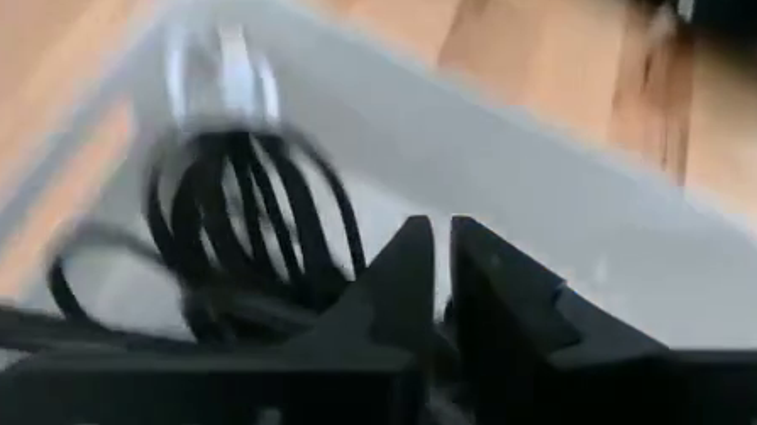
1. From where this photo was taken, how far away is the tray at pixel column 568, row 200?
23.5 cm
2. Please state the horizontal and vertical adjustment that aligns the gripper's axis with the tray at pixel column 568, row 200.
Right: 6.3 cm and down: 5.0 cm
